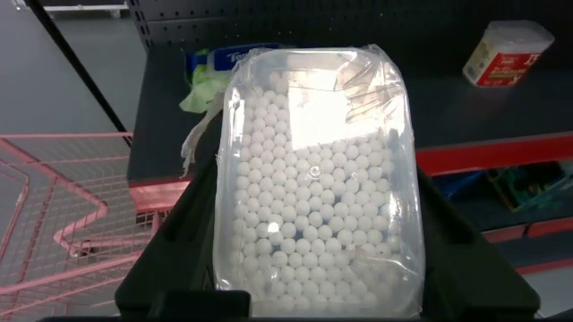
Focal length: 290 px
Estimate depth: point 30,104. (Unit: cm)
Maybe 175.4 cm.

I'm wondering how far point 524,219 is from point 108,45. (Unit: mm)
2523 mm or so.

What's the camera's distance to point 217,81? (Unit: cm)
About 39.4 cm from the camera.

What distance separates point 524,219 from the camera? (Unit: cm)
I'd estimate 83.2 cm.

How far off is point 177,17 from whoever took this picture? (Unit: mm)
Close to 505 mm.

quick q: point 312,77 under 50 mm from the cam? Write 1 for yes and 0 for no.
0

